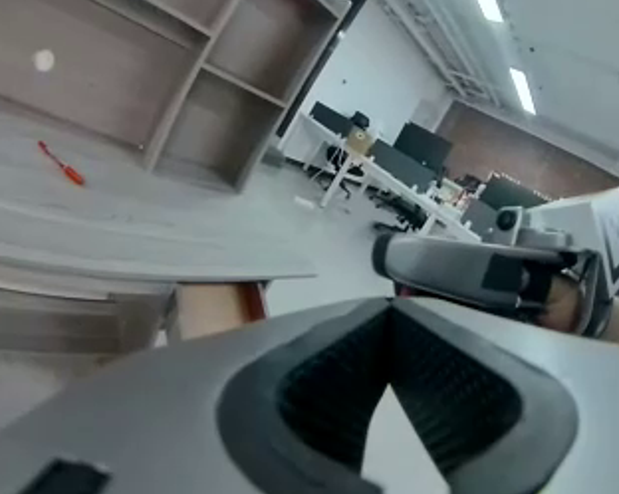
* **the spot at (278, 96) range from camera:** 0.71 m
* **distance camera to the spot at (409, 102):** 3.90 m
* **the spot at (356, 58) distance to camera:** 3.30 m
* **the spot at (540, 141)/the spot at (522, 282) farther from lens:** the spot at (540, 141)
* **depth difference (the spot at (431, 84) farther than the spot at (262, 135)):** 3.08 m
